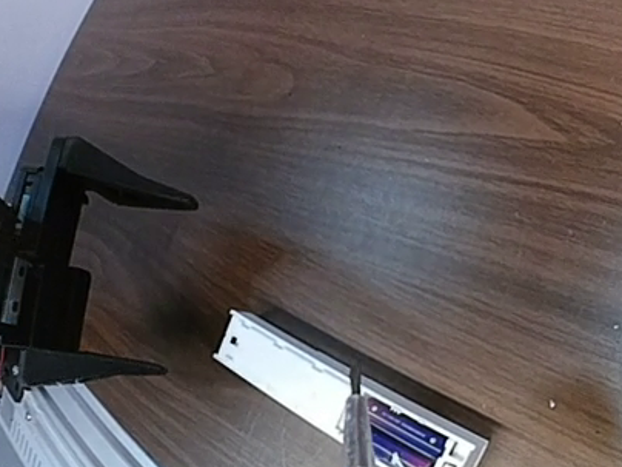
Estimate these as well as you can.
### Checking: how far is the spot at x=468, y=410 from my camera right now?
Somewhere near 217 mm.

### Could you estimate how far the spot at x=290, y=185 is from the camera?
Close to 313 mm.

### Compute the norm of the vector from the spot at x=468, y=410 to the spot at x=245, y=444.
I'd say 134 mm.

